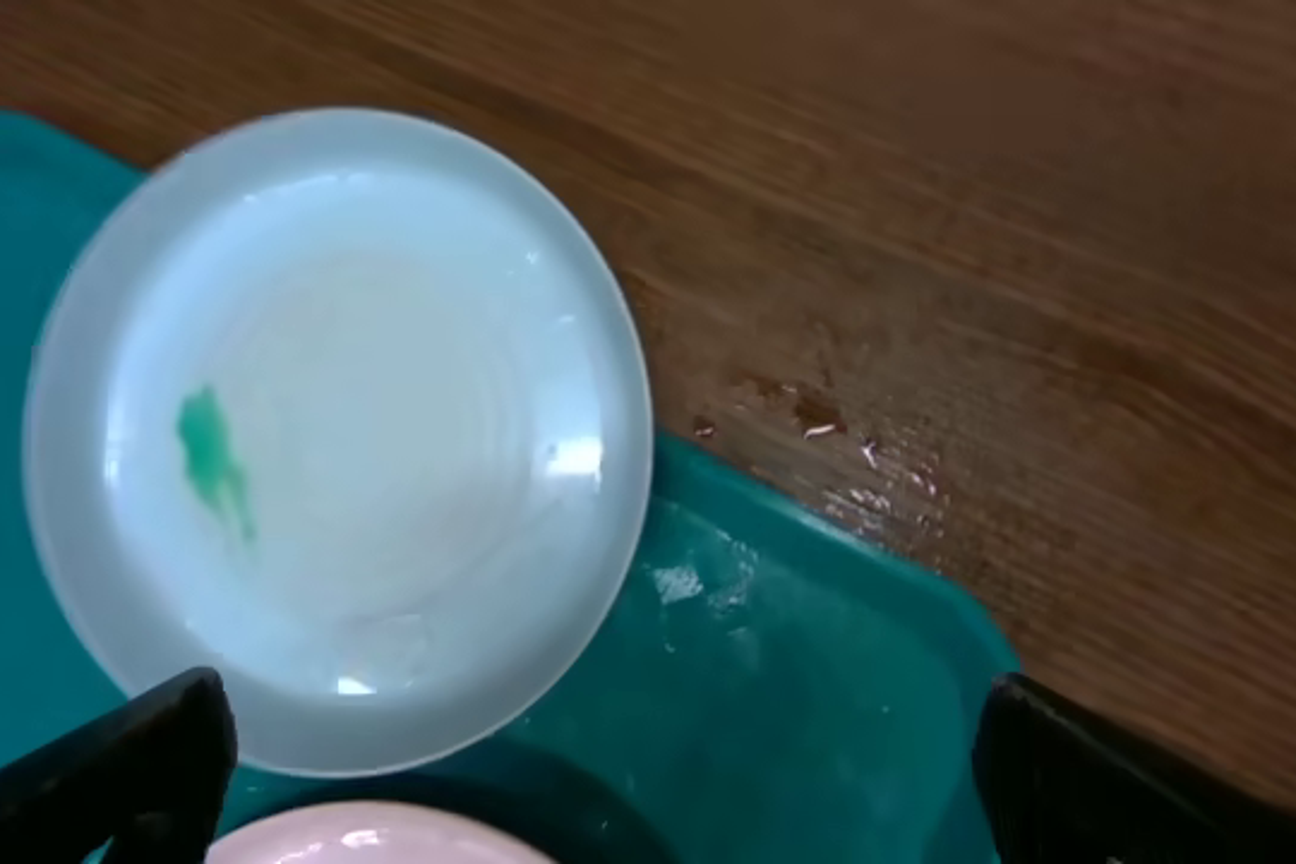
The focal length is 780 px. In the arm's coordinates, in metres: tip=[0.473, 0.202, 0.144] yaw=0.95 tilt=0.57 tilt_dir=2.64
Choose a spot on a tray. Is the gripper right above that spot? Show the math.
Tray: at (747, 733)
Where the gripper would land: (639, 609)
Offset right in the image: about 0.033 m
Offset up in the image: about -0.036 m
Image right, in the arm's axes = (cos(yaw), sin(yaw)) = (cos(0.95), sin(0.95)) = (0.582, 0.813)
Image up, in the arm's axes = (-sin(yaw), cos(yaw)) = (-0.813, 0.582)
Move = offset right * image right + offset up * image up = 0.033 * (0.582, 0.813) + (-0.036) * (-0.813, 0.582) = (0.048, 0.006) m
Goal = tip + move = (0.473, 0.202) + (0.048, 0.006) = (0.521, 0.208) m
Distance to move = sqrt(0.048^2 + 0.006^2) = 0.048 m
Lined up (within 0.02 m)? 0.048 >= 0.02, so no
